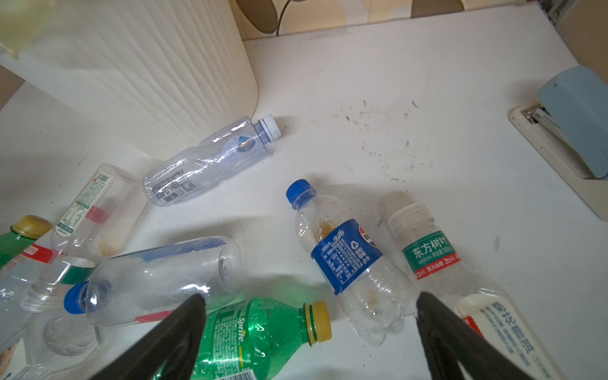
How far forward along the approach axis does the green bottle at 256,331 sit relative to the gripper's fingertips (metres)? The along-axis distance from the fingertips to the green bottle at 256,331 works out to 0.046 m.
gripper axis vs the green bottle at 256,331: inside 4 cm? Nope.
